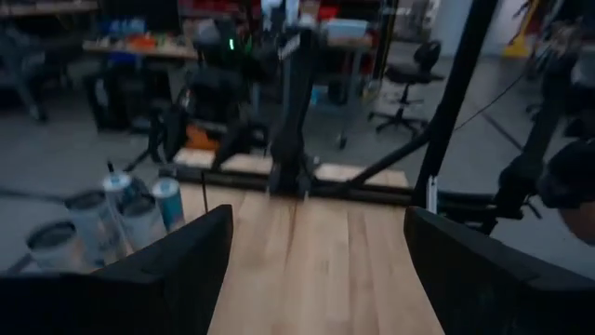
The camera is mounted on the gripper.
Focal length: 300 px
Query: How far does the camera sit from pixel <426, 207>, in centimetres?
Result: The depth is 80 cm.
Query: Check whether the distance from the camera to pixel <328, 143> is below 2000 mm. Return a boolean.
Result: False
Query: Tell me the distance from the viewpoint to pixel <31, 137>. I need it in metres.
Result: The depth is 2.77 m.
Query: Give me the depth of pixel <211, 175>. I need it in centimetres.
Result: Pixel <211, 175> sits about 89 cm away.
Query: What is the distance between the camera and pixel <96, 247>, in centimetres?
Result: Estimated at 49 cm.
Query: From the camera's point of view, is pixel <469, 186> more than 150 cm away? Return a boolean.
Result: True
